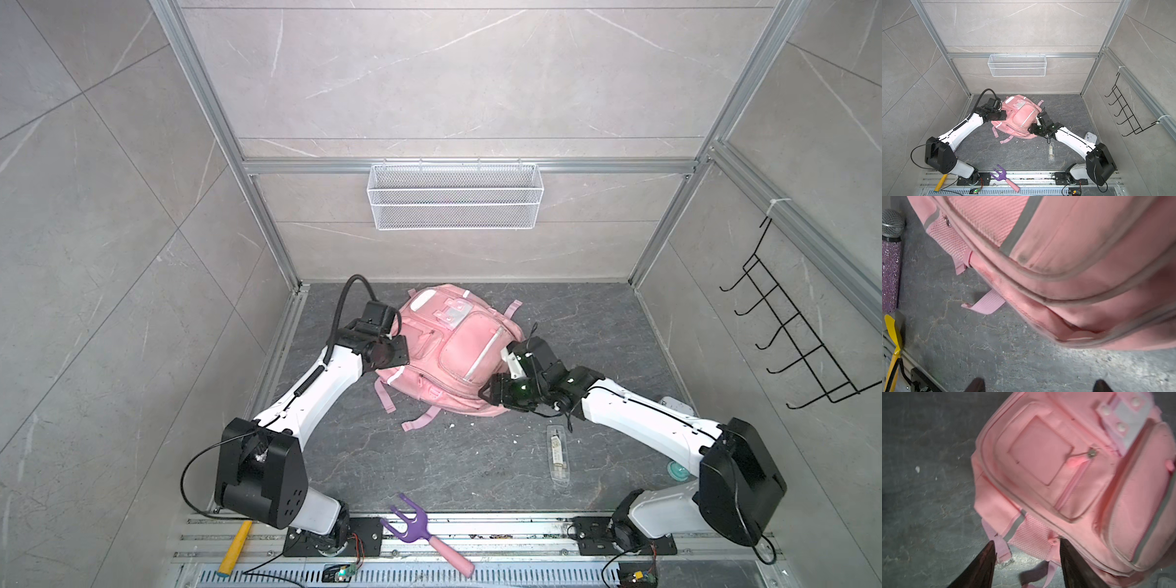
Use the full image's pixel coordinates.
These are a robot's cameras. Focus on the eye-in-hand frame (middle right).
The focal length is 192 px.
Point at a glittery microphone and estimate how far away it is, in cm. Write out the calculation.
Position in the image: (889, 260)
Opposite edges: (890, 208), (894, 312)
Size in pixels = √((894 - 890)² + (312 - 208)²) = 104 px
Actual size ≈ 24.4 cm
Depth = focal length × actual size / size in pixels = 192 × 24.4 / 104 = 45.0 cm
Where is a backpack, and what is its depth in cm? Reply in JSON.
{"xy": [1102, 225], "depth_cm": 11.2}
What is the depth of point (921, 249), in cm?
40.5
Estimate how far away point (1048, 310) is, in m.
0.167
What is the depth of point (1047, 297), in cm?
14.8
